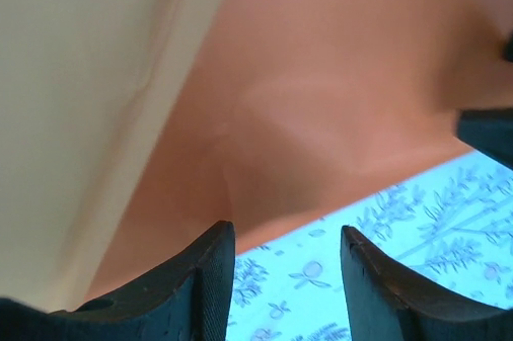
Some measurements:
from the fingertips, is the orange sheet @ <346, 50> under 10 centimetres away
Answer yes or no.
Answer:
yes
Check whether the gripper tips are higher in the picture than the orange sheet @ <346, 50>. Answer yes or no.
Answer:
no
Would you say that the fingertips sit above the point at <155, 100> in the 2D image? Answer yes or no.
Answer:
no
